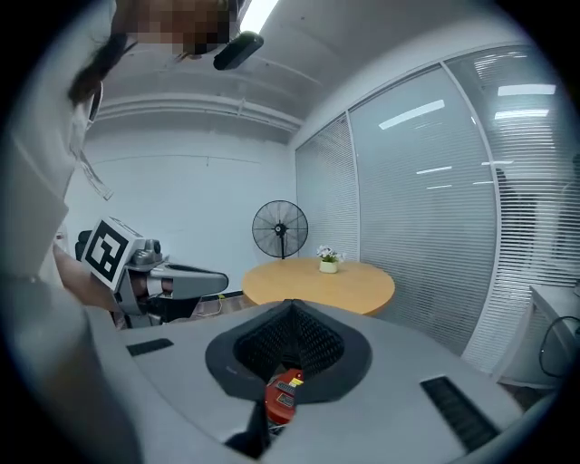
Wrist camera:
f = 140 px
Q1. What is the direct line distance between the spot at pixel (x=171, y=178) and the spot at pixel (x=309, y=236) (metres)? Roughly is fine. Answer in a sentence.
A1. They're about 2.1 metres apart.

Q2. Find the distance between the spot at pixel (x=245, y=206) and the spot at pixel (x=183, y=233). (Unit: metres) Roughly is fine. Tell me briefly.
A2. 1.0 metres or so.

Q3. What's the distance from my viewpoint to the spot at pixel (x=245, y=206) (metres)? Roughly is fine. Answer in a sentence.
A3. It's roughly 2.0 metres from the lens.

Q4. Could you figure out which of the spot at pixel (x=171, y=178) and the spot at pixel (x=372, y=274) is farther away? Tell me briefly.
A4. the spot at pixel (x=171, y=178)

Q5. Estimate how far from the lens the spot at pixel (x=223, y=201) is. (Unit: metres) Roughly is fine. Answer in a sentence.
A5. I'd say 1.8 metres.

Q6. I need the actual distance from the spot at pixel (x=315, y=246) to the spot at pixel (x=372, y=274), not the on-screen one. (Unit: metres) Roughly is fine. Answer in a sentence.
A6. It comes to 1.0 metres.

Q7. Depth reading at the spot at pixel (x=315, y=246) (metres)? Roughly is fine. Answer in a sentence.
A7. The camera is 1.8 metres from the spot at pixel (x=315, y=246).

